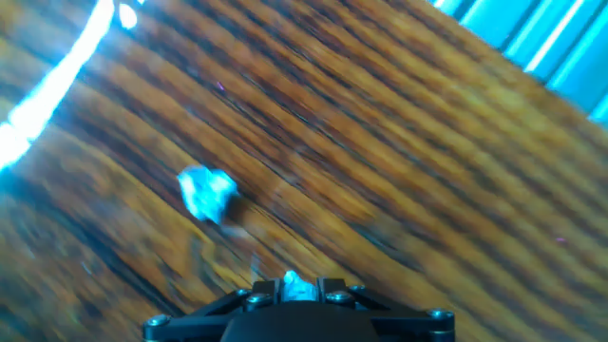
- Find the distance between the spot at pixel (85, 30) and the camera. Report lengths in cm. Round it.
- About 33 centimeters.
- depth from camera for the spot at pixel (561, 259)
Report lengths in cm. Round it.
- About 37 centimeters.
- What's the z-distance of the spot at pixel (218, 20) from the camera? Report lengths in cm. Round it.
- About 34 centimeters.
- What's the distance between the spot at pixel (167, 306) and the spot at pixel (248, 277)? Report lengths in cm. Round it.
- About 7 centimeters.
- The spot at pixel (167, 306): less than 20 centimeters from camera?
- No.
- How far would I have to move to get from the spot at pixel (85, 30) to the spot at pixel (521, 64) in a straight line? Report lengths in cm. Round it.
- About 34 centimeters.
